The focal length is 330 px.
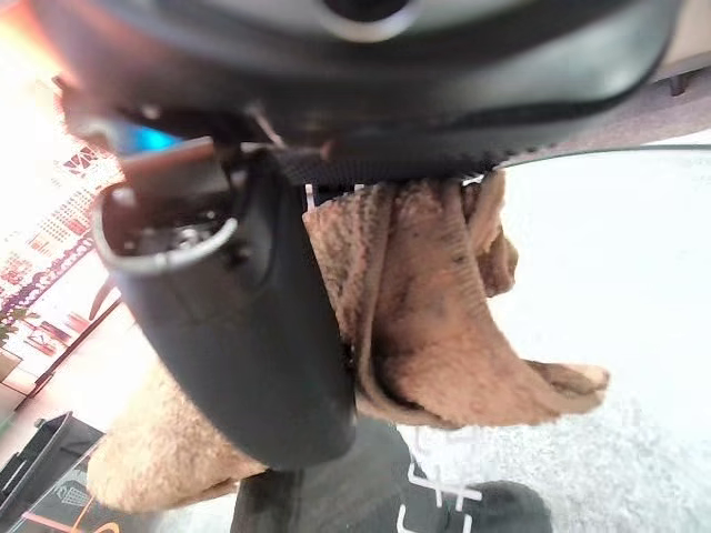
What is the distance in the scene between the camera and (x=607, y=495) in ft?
1.104

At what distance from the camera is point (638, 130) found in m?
0.650

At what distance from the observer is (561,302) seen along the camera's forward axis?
53.0cm

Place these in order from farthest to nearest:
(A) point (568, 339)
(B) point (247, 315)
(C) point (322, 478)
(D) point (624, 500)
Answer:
(A) point (568, 339) > (D) point (624, 500) > (C) point (322, 478) > (B) point (247, 315)

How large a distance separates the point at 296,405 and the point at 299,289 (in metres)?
0.029

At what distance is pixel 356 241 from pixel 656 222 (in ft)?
2.079

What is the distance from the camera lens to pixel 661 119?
62.5 cm

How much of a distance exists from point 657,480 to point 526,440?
12.8 cm

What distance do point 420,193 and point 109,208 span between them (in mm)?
60

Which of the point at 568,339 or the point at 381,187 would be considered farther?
the point at 568,339

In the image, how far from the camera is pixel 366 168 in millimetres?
71

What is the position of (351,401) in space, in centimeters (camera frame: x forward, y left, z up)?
(8.8, 0.0, -3.3)

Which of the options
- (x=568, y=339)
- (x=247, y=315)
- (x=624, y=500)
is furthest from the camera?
(x=568, y=339)

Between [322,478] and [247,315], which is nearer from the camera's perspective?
[247,315]

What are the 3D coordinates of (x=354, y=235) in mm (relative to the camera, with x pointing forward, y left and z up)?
(83, -1, 10)

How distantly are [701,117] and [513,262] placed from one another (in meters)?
0.776

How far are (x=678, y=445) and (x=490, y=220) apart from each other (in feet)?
1.373

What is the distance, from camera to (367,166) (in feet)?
0.227

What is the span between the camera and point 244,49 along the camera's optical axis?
0.137 feet

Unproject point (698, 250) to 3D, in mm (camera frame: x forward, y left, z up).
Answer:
(444, -465, 36)

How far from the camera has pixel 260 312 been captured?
61 mm

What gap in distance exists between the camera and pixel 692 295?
415mm

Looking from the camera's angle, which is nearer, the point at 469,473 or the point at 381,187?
the point at 381,187
